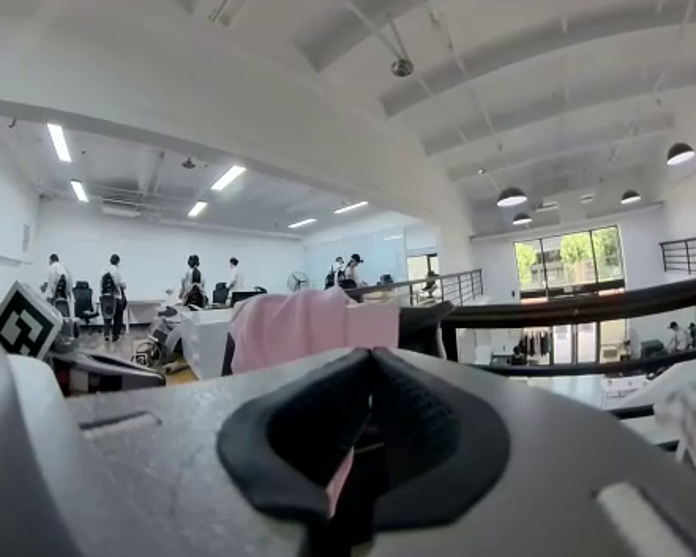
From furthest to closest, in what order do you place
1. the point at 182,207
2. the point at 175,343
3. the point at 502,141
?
the point at 182,207 > the point at 502,141 > the point at 175,343

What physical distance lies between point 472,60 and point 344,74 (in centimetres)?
182.4

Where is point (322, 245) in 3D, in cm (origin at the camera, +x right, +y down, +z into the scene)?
(-82.0, -104.8, 756.7)

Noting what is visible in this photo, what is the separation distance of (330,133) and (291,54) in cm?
106.2

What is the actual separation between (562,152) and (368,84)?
452.6 centimetres

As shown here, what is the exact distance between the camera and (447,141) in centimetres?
405.7

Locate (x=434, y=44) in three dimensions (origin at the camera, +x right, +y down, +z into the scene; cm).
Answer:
(103.3, -283.3, 191.3)

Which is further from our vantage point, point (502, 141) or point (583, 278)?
point (583, 278)

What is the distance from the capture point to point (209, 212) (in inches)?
237.00

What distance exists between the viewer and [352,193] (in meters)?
2.878

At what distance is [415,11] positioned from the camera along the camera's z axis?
1.344 m

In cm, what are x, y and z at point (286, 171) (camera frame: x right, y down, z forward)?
(-61.6, -101.7, 211.4)

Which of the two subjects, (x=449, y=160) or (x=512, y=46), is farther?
(x=449, y=160)

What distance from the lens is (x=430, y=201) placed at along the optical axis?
15.007ft

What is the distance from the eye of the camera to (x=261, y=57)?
67.41 inches

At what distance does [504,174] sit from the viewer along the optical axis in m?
4.897

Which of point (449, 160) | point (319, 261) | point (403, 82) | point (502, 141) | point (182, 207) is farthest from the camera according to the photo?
point (319, 261)

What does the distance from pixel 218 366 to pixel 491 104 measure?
489.8 cm

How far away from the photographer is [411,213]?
409.0 cm

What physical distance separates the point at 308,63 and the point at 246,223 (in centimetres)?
522.8

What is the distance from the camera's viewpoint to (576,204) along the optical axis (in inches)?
172.01

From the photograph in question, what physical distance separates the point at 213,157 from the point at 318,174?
1.061 meters
